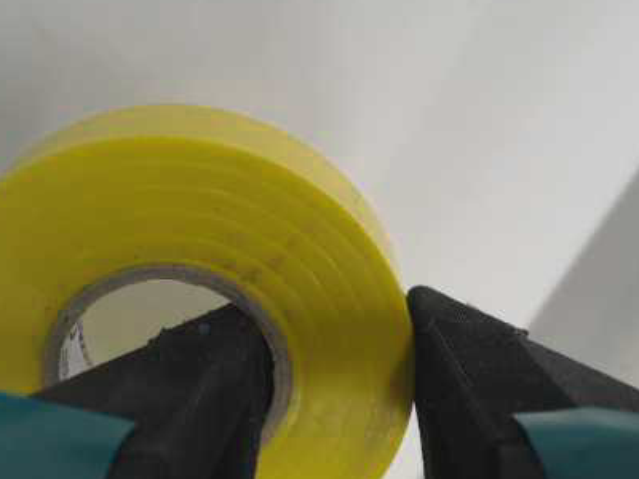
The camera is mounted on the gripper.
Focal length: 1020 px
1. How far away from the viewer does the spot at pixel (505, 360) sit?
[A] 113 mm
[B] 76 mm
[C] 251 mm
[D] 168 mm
A
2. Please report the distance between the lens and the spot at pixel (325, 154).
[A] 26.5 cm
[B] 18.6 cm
B
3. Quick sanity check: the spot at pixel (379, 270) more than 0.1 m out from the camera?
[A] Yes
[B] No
A
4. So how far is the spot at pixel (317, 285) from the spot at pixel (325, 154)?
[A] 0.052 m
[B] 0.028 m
A
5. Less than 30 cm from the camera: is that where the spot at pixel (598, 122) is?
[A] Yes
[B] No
A
